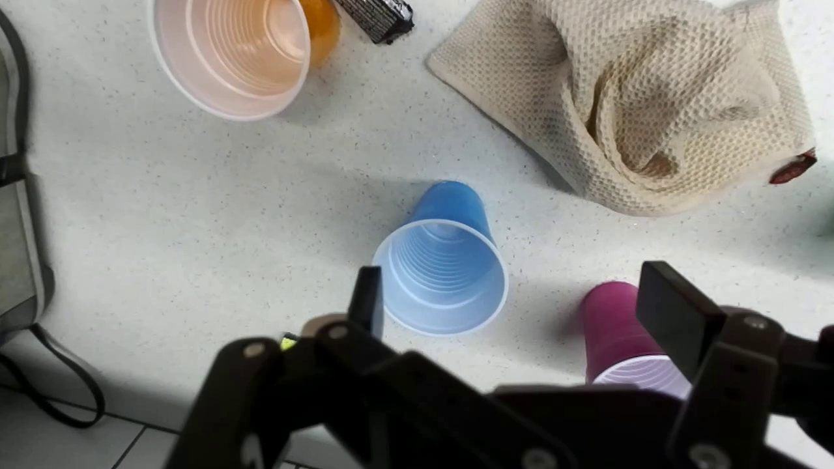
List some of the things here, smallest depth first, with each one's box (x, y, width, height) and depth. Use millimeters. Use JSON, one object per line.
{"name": "yellow object", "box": [300, 0, 40, 66], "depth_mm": 306}
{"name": "orange plastic cup", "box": [149, 0, 191, 121], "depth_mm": 310}
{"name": "beige waffle cloth", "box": [427, 0, 386, 216], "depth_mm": 319}
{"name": "magenta plastic cup", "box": [581, 282, 110, 117], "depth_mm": 348}
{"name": "gray bag", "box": [0, 11, 106, 417], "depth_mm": 475}

